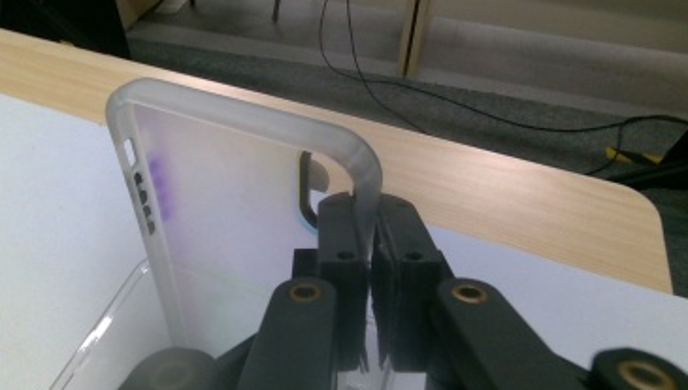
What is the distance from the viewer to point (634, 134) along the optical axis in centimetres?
141.0

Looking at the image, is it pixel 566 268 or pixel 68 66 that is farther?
pixel 68 66

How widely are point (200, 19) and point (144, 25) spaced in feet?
0.79

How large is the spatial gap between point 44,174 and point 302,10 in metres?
1.75

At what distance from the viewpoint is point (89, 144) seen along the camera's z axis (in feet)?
0.95

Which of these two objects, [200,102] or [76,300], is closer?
[200,102]

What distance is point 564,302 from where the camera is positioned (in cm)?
22.5

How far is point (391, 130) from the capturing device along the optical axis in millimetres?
340

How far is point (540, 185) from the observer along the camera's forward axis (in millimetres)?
308

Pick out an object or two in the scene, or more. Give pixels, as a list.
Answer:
- translucent phone case [238,195]

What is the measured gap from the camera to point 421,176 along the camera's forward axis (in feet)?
1.02

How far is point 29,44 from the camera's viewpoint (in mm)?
407

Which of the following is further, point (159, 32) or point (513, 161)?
point (159, 32)

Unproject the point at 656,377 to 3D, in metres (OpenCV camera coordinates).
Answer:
(0.041, 0.024, 0.054)

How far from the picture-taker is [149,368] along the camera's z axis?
5.5 centimetres

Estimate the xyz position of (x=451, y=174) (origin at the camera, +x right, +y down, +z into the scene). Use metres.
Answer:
(0.081, -0.015, 0.313)

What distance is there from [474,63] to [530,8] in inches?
16.19

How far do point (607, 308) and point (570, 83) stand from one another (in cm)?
157.7
